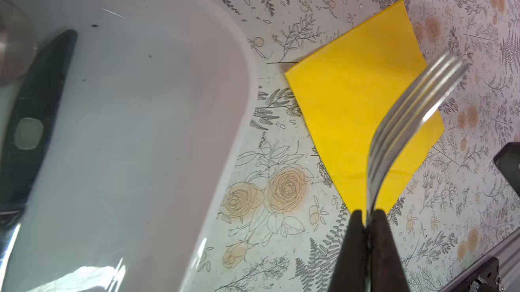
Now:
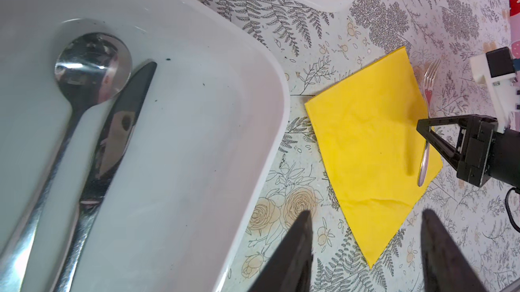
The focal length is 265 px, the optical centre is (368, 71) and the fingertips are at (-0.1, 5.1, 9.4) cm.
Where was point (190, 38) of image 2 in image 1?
out of view
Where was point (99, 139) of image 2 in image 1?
[7, 134]
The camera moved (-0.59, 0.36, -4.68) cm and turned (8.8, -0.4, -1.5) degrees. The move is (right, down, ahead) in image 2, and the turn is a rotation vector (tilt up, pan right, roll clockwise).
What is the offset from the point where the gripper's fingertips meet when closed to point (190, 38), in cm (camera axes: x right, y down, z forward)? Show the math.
Match in image 1: out of view, so can't triangulate
Depth by eye ≈ 21.2 cm
Right of the camera = (x − centre x) × depth ÷ focal length = (190 − 368) × 21.2 ÷ 265 = -14.2 cm
Down from the camera = (y − centre y) × depth ÷ focal length = (38 − 71) × 21.2 ÷ 265 = -2.6 cm
From the fingertips = (right, down, depth) − fingertips = (-14.2, -2.6, 21.2) − (-0.1, 5.1, 9.4) = (-14.1, -7.7, 11.8) cm
Would the fingertips close on that exact spot? no
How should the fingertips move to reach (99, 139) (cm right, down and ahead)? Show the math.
Match in image 1: (7, 134)
Lens distortion: small
Corrected for the turn = (7, 134) rotated by (-8.8, 0.4, 1.5) degrees = (-7, 168)
Disparity in x = -7 − 99 = -106 px
Pixels from centre = -7 − 368 = -375 px
Depth = (focal length × move right − pixels from centre × move ahead) ÷ disparity = (265 × (-0.59) − (-375) × (-4.68)) ÷ (-106) = (-156.35 − 1755) ÷ (-106) = -1911.35 ÷ (-106) = 18.0 cm
Right of the camera ≈ -18.3 cm
Down from the camera ≈ 4.3 cm
From the fingertips = (right, down, depth) − fingertips = (-18.3, 4.3, 18.0) − (-0.1, 5.1, 9.4) = (-18.2, -0.8, 8.6) cm
Would the fingertips close on that exact spot? no
